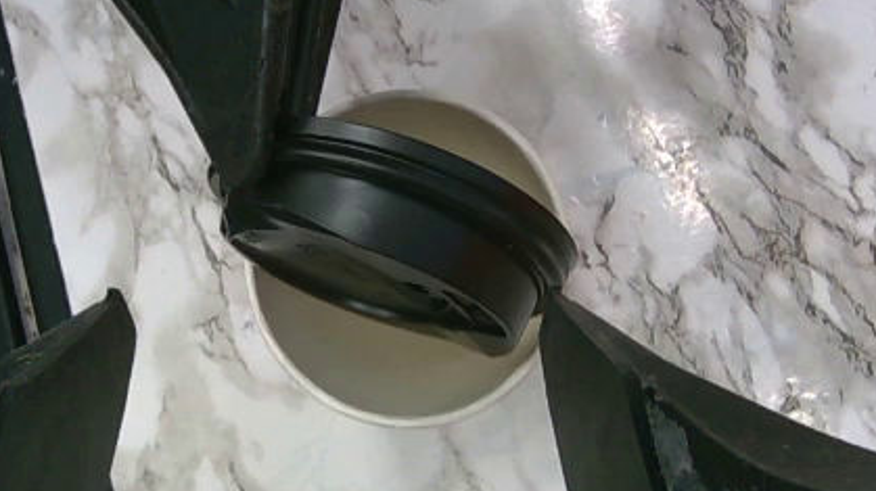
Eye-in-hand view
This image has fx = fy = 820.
The lid seen at (364, 216) is at a depth of 16.1 cm.
Seen from the wrist camera, the lid seen at (364, 216) is offset from the fingertips by 0.6 cm right.
